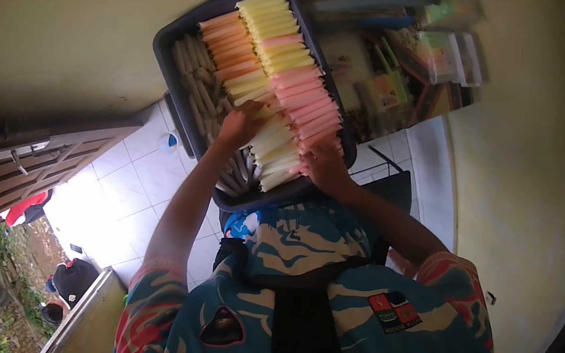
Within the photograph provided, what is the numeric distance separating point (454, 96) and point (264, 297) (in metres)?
0.96

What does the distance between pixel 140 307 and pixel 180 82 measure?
1.635ft

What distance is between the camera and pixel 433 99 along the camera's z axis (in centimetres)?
74.5

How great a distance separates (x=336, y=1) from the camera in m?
0.52

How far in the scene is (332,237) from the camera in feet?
1.50

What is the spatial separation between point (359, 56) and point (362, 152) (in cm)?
86.1

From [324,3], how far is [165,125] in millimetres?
1035

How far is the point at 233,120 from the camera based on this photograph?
0.51 metres

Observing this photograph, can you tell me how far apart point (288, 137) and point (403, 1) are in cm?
56.0

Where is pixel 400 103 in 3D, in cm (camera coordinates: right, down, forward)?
(38.7, -23.3, 71.5)

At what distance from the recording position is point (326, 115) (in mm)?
553

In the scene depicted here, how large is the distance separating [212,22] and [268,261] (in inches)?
21.94

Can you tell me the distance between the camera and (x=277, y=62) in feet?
1.78

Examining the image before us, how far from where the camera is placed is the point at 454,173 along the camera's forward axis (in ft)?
3.92

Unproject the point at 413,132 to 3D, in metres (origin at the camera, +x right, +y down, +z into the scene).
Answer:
(0.848, -0.277, 1.424)

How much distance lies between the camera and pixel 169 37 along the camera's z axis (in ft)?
1.57

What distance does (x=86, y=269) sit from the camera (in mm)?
1501

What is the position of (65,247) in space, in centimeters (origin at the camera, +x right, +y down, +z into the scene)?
(-221.8, 74.7, 174.9)
